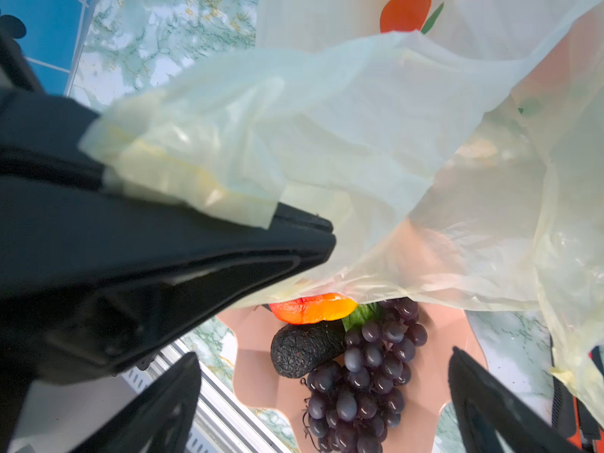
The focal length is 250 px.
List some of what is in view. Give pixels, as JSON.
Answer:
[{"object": "plastic bag", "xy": [450, 156]}]

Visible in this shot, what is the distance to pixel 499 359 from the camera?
0.787ft

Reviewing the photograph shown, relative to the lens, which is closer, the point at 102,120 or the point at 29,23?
the point at 102,120

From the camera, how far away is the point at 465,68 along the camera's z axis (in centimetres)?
9.3

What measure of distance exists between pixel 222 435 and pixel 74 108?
0.446 m

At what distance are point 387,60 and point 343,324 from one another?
0.224 m

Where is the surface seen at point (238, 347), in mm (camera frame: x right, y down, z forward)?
(-68, 125, 288)

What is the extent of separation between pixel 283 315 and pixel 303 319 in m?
0.017

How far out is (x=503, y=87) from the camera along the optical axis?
97 millimetres

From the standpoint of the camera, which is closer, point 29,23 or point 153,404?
point 153,404

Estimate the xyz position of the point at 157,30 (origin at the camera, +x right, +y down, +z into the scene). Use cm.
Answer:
(-19.1, -24.7, 35.1)

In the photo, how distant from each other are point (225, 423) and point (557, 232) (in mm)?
439

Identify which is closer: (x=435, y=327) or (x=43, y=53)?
(x=435, y=327)

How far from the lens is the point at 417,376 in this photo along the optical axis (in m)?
0.237

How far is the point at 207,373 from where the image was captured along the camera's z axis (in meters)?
0.379

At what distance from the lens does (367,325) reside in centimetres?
22.8

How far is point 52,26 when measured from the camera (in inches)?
16.95

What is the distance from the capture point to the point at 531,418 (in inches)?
2.28
